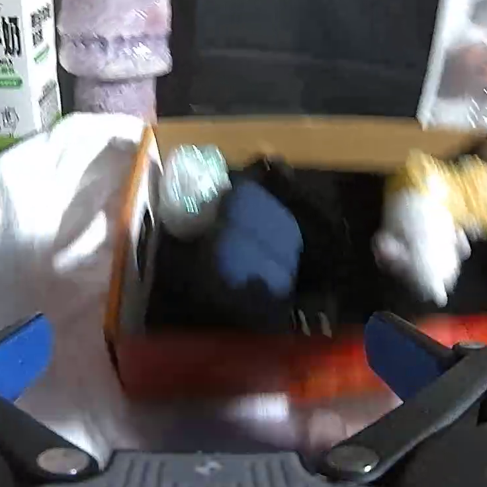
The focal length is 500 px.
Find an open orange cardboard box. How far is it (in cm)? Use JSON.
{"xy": [281, 130], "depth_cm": 41.7}
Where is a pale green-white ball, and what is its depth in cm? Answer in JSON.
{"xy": [195, 182], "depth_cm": 36.2}
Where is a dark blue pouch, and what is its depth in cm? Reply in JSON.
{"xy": [257, 241], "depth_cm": 31.4}
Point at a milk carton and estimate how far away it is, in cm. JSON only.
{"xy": [6, 49], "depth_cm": 41.9}
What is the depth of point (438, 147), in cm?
42.8
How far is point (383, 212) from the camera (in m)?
0.361
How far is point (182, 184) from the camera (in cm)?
36.2
